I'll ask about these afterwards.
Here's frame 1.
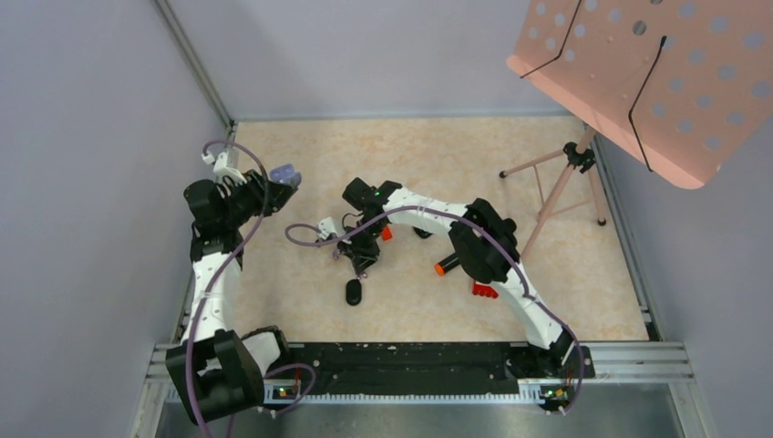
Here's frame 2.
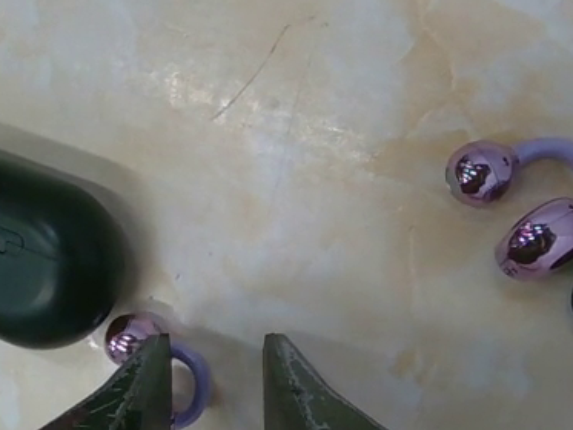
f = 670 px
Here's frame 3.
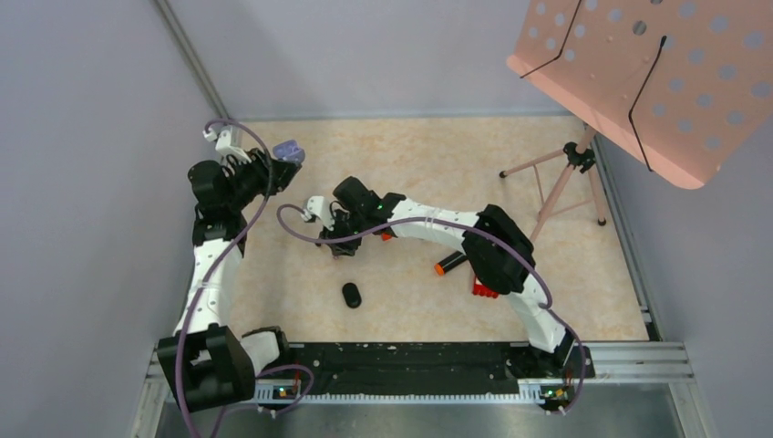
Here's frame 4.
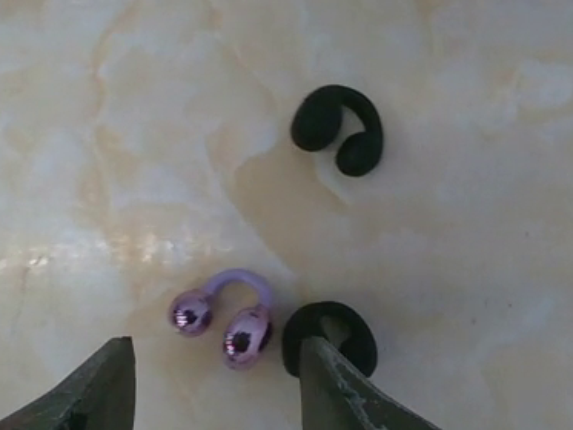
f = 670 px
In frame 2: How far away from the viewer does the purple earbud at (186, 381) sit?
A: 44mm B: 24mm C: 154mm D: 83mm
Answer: C
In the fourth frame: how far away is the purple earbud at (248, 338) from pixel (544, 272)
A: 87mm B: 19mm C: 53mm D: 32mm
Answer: A
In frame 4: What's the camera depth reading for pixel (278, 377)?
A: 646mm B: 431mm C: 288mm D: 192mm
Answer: D
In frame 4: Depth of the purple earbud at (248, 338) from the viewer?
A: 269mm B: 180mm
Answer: B
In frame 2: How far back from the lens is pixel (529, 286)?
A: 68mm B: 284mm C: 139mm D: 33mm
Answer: C
